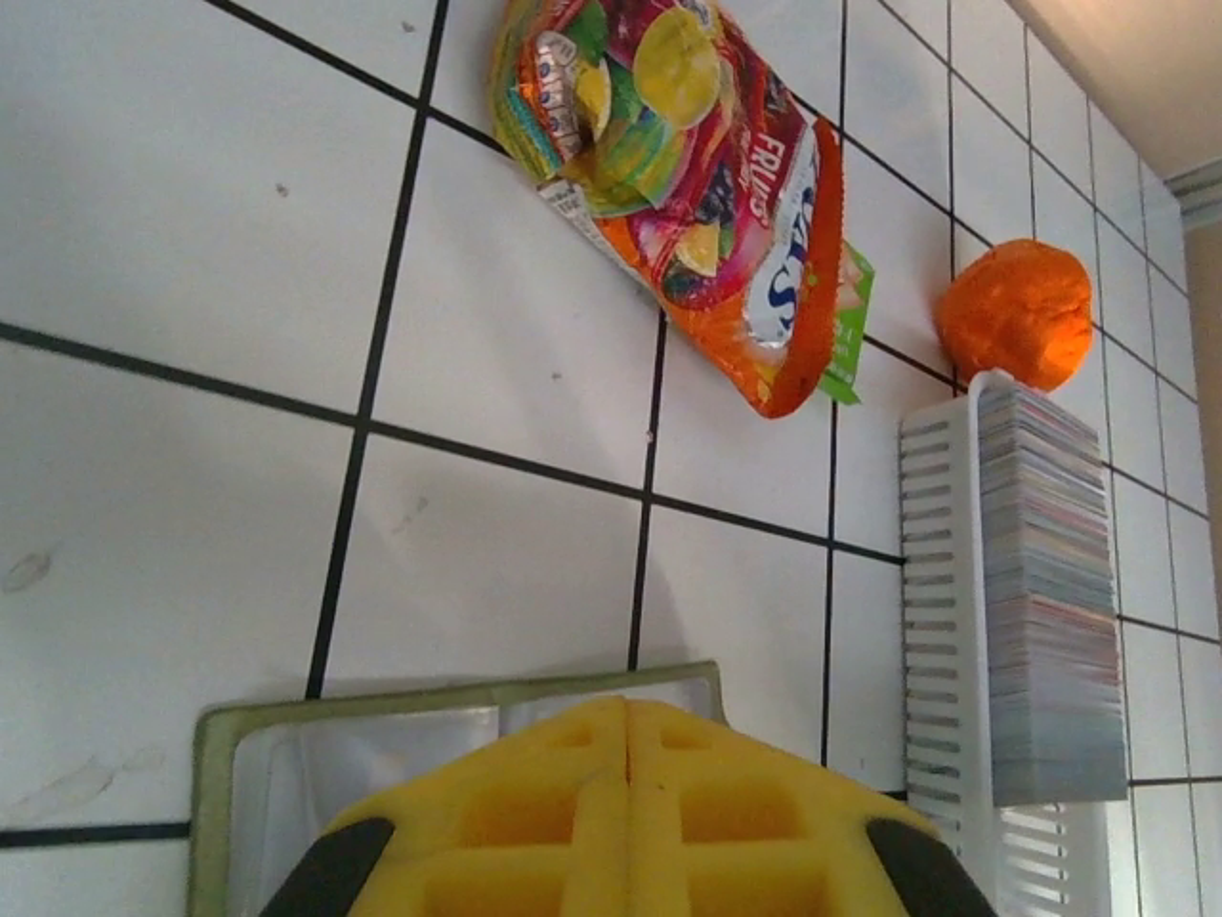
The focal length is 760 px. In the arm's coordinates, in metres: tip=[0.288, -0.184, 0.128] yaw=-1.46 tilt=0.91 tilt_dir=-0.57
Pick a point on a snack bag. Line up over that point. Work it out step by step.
Snack bag: at (646, 123)
Going straight down, the gripper lands at: (313, 675)
Gap right in the picture: about 0.067 m
Gap up in the picture: about 0.153 m
Picture right, in the arm's axes = (cos(yaw), sin(yaw)) = (cos(-1.46), sin(-1.46)) = (0.111, -0.994)
Picture up, in the arm's axes = (-sin(yaw), cos(yaw)) = (0.994, 0.111)
Move = gap right * picture right + gap up * picture up = 0.067 * (0.111, -0.994) + 0.153 * (0.994, 0.111) = (0.160, -0.050) m
New position = tip + move = (0.288, -0.184) + (0.160, -0.050) = (0.448, -0.234) m
Length of the move = sqrt(0.160^2 + (-0.050)^2) = 0.168 m
Lined up before the move (within 0.02 m)? 0.168 >= 0.02, so no
